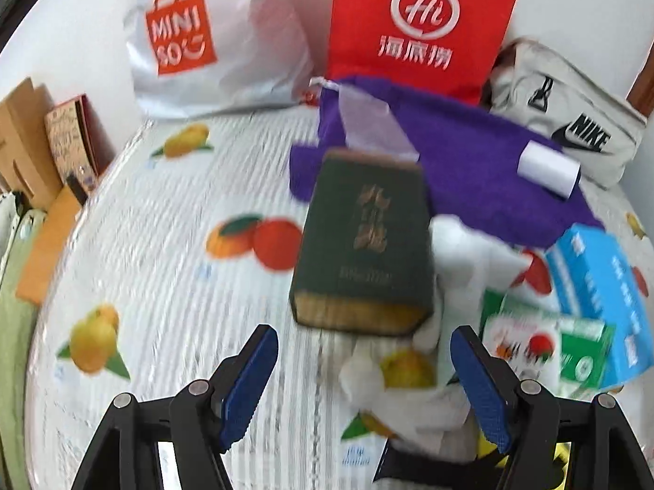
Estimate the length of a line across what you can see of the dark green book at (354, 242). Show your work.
Actual span ≈ 7.5 cm
Opposite edges: (302, 235), (430, 254)
Span in pixels = √((430 − 302)² + (254 − 235)²) = 129 px
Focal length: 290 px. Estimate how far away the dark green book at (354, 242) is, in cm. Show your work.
Depth = focal length × actual span / span in pixels = 290 × 7.5 / 129 = 16.9 cm
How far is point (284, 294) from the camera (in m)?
0.20
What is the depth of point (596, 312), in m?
0.18
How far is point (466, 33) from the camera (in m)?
0.27
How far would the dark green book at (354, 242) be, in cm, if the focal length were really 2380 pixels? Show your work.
Depth = focal length × actual span / span in pixels = 2380 × 7.5 / 129 = 138.4 cm
